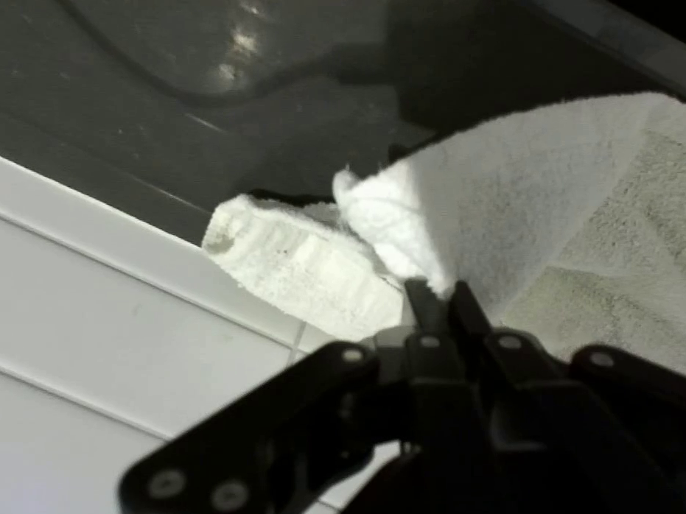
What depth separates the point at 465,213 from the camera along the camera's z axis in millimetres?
166

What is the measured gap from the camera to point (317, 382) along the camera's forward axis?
0.11m

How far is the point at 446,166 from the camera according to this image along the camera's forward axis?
0.17 m

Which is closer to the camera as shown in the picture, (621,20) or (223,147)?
(621,20)

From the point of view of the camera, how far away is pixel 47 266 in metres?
0.28

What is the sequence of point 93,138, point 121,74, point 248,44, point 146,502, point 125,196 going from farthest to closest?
1. point 125,196
2. point 93,138
3. point 121,74
4. point 248,44
5. point 146,502

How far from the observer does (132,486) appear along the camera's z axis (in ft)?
0.26

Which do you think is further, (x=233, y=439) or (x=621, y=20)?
(x=621, y=20)

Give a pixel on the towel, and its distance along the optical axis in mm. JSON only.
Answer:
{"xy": [525, 193], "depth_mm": 169}

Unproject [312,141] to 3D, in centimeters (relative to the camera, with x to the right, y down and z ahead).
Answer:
(-1.4, -5.3, 24.8)

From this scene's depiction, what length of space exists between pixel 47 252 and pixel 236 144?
0.12m

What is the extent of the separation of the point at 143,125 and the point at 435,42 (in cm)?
14.9

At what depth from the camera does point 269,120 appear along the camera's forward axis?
24.5 cm

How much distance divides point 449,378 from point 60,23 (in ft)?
0.76

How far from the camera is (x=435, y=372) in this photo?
0.361 feet

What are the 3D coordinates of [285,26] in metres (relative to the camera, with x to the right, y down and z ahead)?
(-0.022, -0.089, 0.210)

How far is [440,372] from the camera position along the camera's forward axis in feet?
0.37

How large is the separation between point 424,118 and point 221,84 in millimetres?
90
